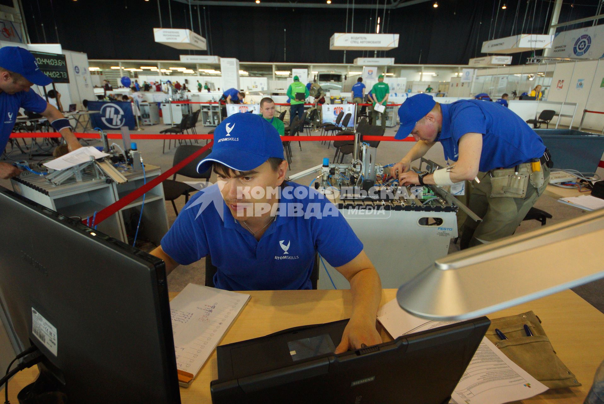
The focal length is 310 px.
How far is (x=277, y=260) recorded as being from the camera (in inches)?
44.2

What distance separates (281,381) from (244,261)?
0.73m

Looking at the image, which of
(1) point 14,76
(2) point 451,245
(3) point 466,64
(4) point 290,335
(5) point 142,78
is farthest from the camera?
(3) point 466,64

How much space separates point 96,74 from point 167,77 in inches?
189

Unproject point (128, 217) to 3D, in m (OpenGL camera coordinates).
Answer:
(-1.61, -0.15, -2.88)

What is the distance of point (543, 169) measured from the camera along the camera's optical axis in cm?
178

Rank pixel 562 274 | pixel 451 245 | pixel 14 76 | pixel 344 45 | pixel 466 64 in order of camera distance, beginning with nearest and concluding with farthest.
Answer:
pixel 562 274
pixel 14 76
pixel 451 245
pixel 344 45
pixel 466 64

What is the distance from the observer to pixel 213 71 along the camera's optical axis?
17.1 metres

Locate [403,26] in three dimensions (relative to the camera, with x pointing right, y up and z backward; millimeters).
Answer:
(4873, 8435, -14883)

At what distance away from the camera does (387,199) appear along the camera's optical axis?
1.87 metres

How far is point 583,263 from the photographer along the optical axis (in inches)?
9.0

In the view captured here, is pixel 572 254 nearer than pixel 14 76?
Yes

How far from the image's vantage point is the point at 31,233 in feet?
1.37

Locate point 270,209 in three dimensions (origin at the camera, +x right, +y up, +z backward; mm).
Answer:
(-105, -25, -1043)

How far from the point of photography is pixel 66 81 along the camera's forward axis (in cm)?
634

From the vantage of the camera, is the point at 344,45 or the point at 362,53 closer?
the point at 344,45

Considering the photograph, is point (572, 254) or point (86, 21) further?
point (86, 21)

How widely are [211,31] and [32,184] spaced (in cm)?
1544

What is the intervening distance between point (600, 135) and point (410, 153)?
335cm

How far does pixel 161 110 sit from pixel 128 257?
38.8 ft

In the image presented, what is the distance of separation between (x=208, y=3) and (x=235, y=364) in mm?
17109

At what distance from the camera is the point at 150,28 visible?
1434 centimetres

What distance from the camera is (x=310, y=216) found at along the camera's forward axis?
1.09m
